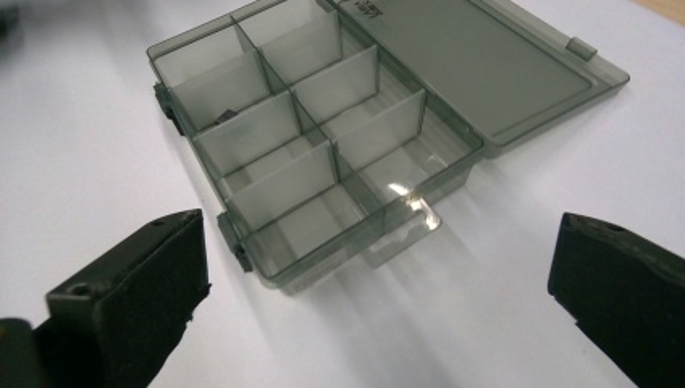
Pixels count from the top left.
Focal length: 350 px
How far back from the lens is the spot at pixel column 88, row 18?
A) 0.349 m
B) 0.160 m
A) 0.349 m
How far back from the lens is the spot at pixel column 617, row 214?
A) 0.198 m
B) 0.432 m
C) 0.042 m
D) 0.091 m
A) 0.198 m
How far back from the lens is the spot at pixel column 399, row 356?
A) 0.173 m
B) 0.095 m
A) 0.173 m
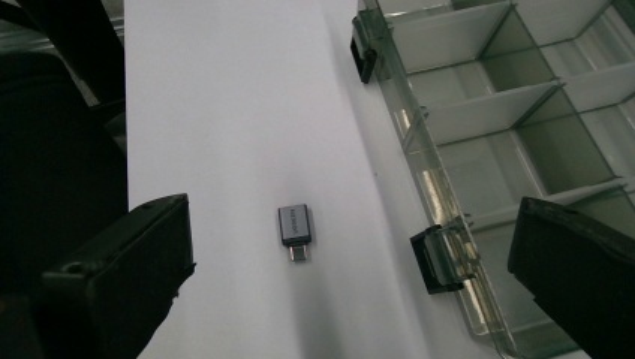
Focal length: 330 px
How far back from the lens is the spot at pixel column 33, row 238?
A) 0.118 m
B) 0.172 m
B) 0.172 m
How far back from the lens is the spot at pixel column 310, row 255?
A) 1.323 m
B) 0.324 m
C) 0.160 m
D) 0.654 m
C) 0.160 m
How far back from the lens is the spot at pixel column 196, row 290?
A) 0.156 m
B) 0.341 m
A) 0.156 m
